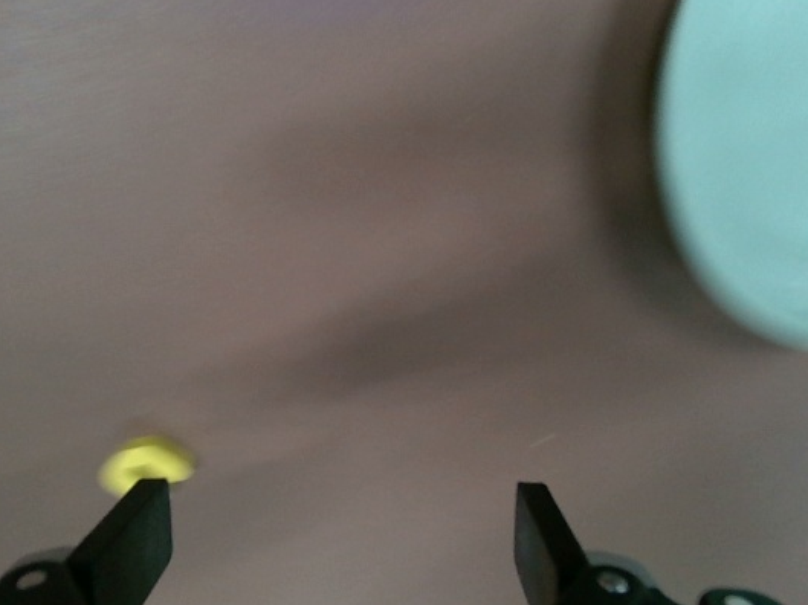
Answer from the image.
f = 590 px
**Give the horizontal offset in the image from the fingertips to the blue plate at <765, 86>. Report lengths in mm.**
Right by 147 millimetres.

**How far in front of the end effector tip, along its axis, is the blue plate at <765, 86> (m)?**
0.058 metres.

